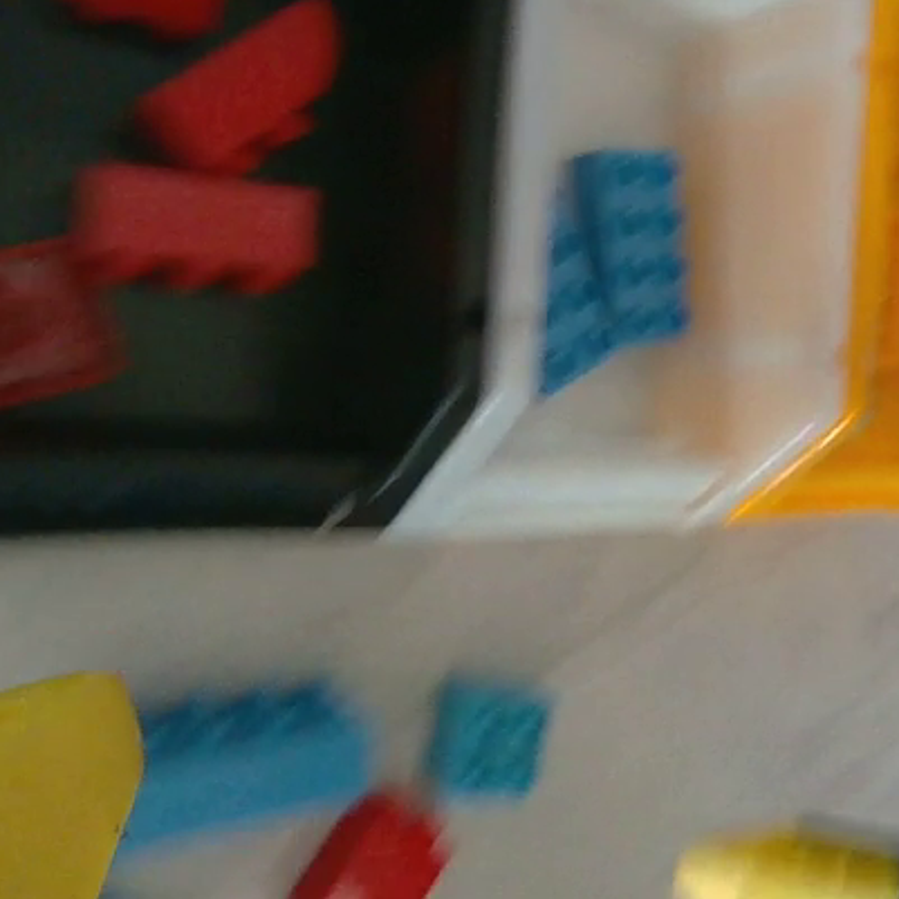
Would someone who claims the white bin at pixel (x=626, y=252) lies right of the image centre be mistaken?
no
A vertical line starts at the photo's centre and slides sideways. To cross the white bin at pixel (x=626, y=252) before reaching a side edge, which way should it slide, right or left?
right
